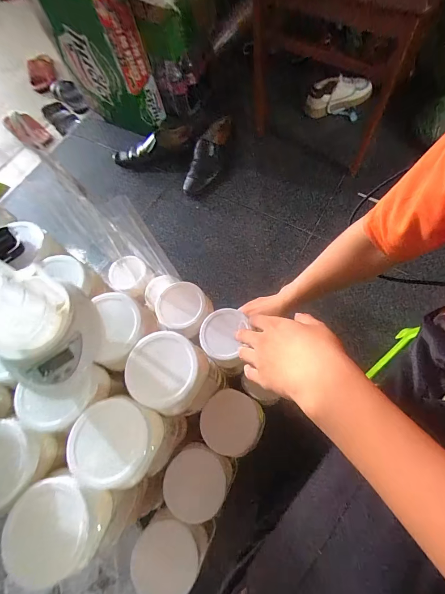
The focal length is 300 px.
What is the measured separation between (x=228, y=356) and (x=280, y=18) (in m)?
0.71

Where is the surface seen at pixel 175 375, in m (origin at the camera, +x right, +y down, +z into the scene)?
(-0.056, 0.096, 0.370)

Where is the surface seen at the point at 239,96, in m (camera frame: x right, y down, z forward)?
(0.084, -0.916, 1.343)

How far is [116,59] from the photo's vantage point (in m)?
0.88

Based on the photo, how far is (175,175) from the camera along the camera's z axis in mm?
1029

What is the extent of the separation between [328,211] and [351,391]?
0.78m

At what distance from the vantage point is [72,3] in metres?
0.78

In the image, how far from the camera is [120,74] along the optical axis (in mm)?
919

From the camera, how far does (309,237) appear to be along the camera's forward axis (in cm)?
86.8

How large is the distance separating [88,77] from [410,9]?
0.92 meters

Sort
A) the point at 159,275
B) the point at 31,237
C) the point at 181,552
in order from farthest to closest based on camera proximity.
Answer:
the point at 159,275 → the point at 31,237 → the point at 181,552

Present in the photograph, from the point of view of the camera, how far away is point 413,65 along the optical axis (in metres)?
0.98

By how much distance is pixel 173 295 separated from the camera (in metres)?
0.57

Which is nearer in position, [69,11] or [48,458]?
[48,458]

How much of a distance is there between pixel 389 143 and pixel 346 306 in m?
0.66

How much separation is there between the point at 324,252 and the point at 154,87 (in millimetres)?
926

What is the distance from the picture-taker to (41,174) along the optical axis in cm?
97.0

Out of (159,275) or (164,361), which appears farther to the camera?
(159,275)

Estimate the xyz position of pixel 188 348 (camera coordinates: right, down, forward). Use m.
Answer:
(-0.042, 0.065, 0.384)

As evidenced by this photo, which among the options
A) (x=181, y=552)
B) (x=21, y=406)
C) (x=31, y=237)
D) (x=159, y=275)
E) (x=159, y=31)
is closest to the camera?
(x=21, y=406)

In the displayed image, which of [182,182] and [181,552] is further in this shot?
[182,182]

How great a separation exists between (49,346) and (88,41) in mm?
946

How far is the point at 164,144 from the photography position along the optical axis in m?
1.02
